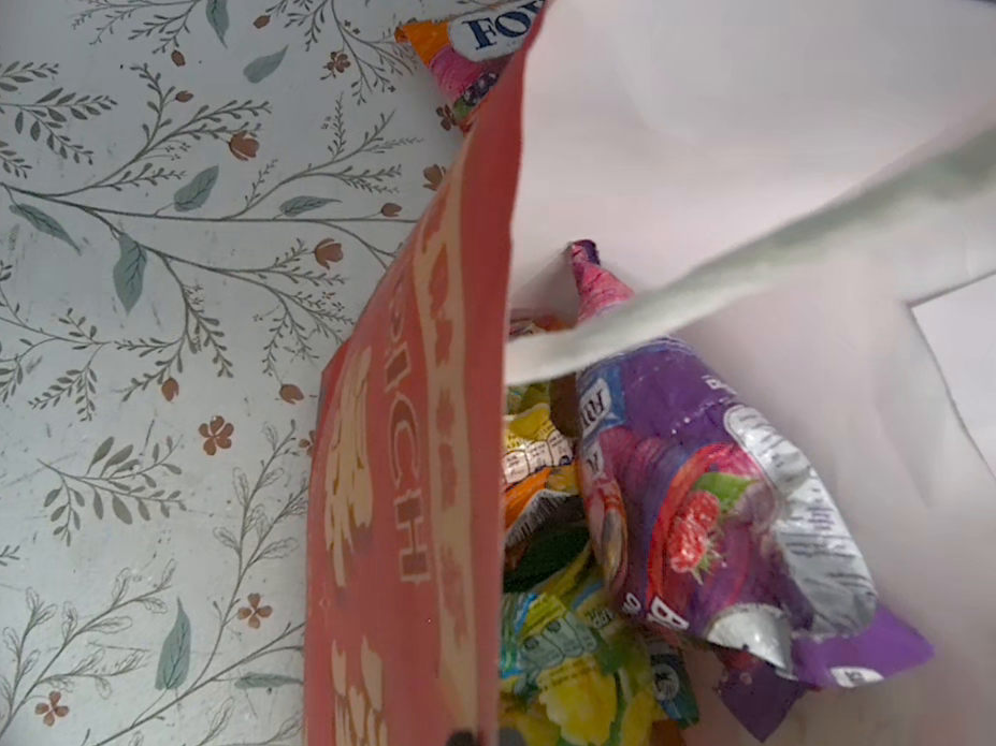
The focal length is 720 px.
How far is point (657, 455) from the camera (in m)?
0.199
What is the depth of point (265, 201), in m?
0.386
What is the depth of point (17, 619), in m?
0.312
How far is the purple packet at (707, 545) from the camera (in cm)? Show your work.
Physical span ≈ 6.3 cm
Endpoints: (620, 603), (816, 474)
Span in the image = √((816 - 620)² + (603 - 474)²) = 235 px
Distance from the camera = focal length · physical span / span in the image = 720 · 6.3 / 235 = 19.3 cm
